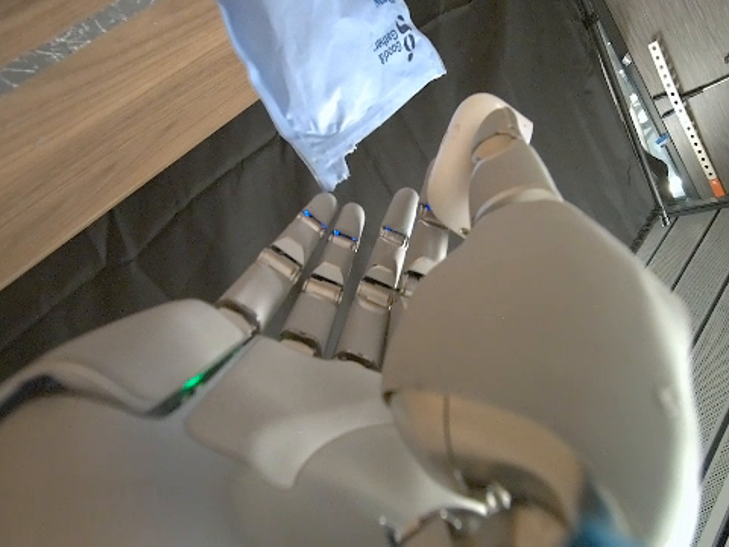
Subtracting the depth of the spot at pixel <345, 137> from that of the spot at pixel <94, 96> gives 104 millimetres.
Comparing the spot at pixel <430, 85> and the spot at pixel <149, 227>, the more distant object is the spot at pixel <430, 85>.
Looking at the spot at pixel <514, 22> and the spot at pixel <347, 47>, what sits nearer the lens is the spot at pixel <347, 47>.
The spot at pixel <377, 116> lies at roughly 205 millimetres from the camera.
